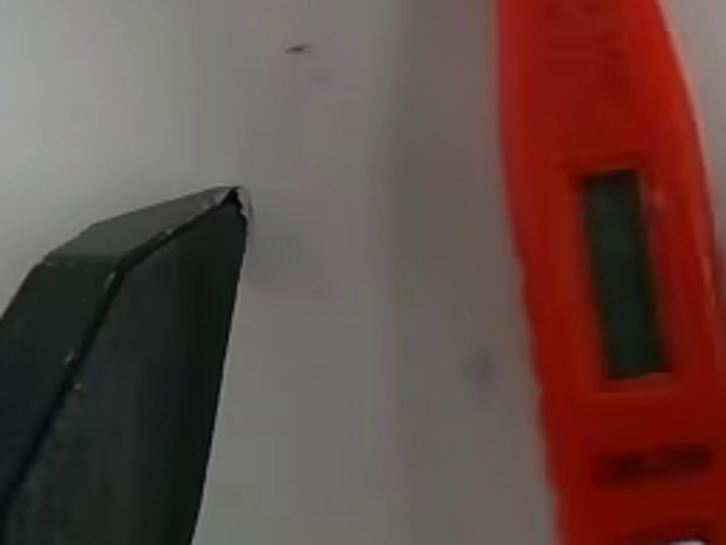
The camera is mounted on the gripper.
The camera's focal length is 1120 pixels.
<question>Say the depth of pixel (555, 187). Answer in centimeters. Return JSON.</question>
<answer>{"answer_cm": 9.0}</answer>
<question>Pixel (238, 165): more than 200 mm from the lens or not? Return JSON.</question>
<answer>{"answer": false}</answer>
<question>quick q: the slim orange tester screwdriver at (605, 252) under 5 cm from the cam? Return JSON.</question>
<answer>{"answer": false}</answer>
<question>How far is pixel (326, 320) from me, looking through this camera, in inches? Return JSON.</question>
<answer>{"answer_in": 4.1}</answer>
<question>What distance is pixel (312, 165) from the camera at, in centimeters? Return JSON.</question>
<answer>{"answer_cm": 10.4}</answer>
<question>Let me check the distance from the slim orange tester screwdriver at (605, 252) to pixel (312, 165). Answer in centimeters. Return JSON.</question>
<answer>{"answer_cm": 2.9}</answer>
